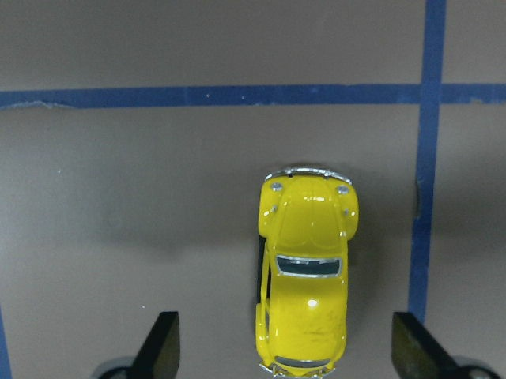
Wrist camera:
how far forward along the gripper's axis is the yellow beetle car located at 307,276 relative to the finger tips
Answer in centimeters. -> Close to 0.7cm.
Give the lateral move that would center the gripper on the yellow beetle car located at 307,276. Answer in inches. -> Something like 0.4in to the right.
